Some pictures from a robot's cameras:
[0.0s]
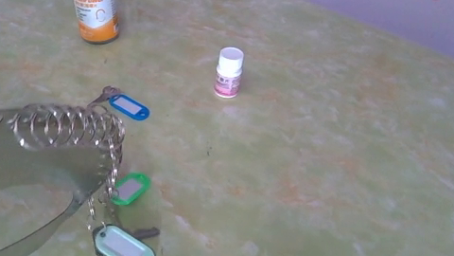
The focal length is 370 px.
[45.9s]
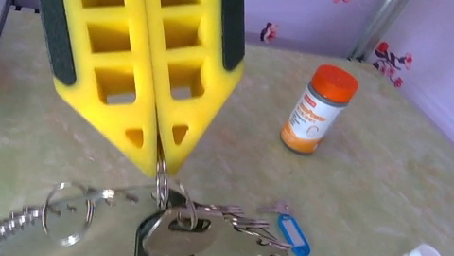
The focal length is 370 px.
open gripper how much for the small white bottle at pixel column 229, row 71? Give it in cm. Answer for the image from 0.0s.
2.8
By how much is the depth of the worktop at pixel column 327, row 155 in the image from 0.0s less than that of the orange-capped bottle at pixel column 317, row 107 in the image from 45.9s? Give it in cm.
7.2
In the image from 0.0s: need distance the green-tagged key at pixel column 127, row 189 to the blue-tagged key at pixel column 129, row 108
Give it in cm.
10.6
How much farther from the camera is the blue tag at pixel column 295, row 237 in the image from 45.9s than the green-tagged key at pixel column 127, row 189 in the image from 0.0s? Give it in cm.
5.3
